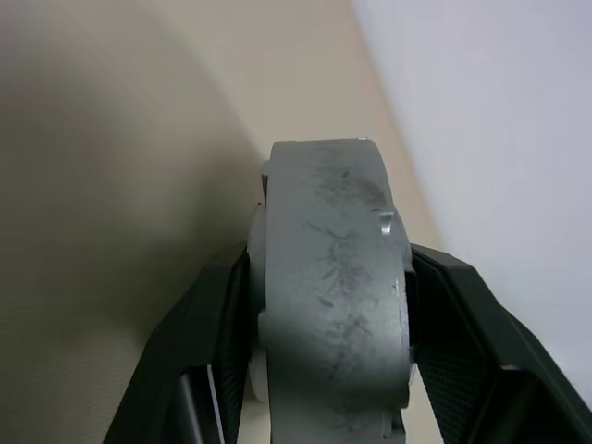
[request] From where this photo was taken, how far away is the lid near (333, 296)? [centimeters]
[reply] Around 6.8 centimeters.
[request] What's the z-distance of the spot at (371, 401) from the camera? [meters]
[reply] Estimated at 0.068 meters.
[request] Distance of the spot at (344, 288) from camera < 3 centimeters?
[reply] No
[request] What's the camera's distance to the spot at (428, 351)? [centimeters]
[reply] Somewhere near 7.8 centimeters.
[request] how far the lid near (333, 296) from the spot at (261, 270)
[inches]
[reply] Estimated: 0.8 inches.
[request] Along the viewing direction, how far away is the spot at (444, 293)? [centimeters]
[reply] Around 7.1 centimeters.
